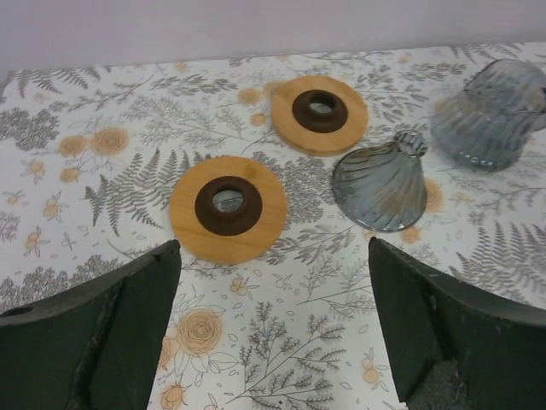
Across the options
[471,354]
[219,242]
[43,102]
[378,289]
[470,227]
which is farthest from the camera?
[43,102]

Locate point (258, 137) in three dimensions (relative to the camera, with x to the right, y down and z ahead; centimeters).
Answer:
(-2.3, -8.2, 40.0)

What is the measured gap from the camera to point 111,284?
0.094 m

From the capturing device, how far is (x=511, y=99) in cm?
32.6

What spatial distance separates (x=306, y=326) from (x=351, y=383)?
0.061 metres

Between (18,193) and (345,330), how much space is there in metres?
0.360

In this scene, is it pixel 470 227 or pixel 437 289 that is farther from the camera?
pixel 470 227

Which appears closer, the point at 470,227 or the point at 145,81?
the point at 470,227

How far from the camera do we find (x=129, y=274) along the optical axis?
0.103 m

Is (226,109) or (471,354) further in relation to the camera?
(226,109)

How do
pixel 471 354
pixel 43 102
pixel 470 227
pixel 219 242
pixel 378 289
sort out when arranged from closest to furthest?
pixel 471 354 < pixel 378 289 < pixel 219 242 < pixel 470 227 < pixel 43 102

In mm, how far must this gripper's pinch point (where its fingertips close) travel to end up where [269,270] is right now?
184

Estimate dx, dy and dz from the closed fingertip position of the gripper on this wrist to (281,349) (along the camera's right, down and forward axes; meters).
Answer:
(0.005, 0.108, 0.147)

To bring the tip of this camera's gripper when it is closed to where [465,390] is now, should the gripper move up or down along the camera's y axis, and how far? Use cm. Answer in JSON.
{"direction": "down", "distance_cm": 2.2}

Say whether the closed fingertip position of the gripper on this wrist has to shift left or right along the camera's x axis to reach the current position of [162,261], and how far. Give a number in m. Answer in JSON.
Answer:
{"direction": "left", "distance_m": 0.042}

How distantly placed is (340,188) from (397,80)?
0.201 metres

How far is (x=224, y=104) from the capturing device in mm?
419

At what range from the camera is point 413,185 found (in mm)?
349

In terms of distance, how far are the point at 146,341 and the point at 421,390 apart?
0.087m

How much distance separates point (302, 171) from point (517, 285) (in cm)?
25.2

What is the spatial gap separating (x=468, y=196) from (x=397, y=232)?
103 mm

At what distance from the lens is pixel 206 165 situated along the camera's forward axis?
362mm

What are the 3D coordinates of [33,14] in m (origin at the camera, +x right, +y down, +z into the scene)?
(-0.270, -0.211, 0.366)

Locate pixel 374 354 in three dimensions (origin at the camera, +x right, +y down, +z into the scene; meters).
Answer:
(0.087, 0.134, 0.300)

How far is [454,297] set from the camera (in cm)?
8.4

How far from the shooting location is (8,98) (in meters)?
0.401

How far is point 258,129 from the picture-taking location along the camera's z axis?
0.405 metres
